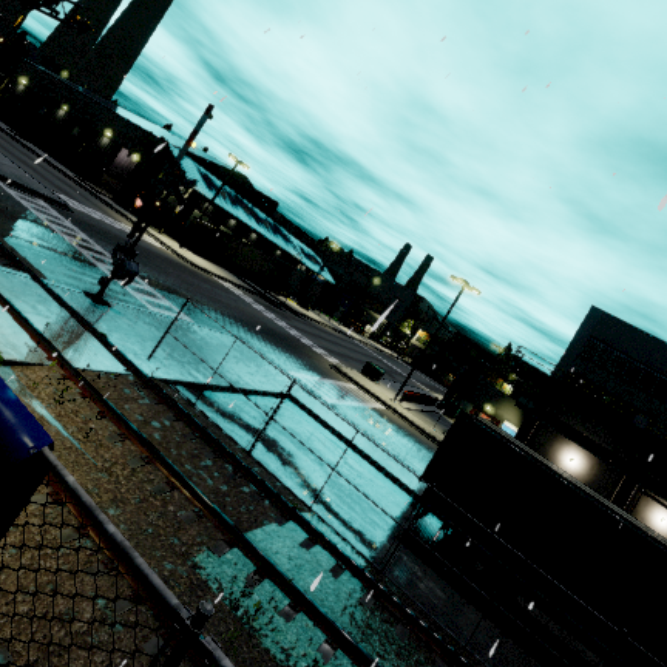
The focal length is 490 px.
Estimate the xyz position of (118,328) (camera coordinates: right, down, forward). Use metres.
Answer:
(-6.38, -0.26, 15.53)

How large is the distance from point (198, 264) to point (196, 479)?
35.5 m

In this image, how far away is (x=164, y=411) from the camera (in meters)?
12.1

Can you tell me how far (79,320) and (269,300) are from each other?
130 feet

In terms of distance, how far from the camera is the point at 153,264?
1242 inches

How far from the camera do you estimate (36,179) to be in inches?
1311

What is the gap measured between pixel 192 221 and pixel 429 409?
34.0 metres

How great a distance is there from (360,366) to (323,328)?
16434 mm

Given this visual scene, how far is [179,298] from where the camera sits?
26565mm

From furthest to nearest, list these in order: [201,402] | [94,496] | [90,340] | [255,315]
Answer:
[255,315], [201,402], [90,340], [94,496]

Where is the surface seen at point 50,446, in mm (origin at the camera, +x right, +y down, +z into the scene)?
(-1391, 541, 2682)

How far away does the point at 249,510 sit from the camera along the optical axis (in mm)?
10139

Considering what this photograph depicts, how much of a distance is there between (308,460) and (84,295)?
8841 mm

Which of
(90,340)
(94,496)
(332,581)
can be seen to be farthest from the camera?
(90,340)

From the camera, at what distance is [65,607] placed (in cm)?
599

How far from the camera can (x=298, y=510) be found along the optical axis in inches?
435

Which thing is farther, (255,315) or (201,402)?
(255,315)

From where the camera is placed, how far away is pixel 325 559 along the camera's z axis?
10.1 m

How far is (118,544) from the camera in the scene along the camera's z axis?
2.34 metres

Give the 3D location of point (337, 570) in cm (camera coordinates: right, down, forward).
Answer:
(13, 436, 992)

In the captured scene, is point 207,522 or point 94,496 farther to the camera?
point 207,522

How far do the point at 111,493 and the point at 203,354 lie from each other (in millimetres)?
10140

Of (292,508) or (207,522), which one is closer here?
(207,522)
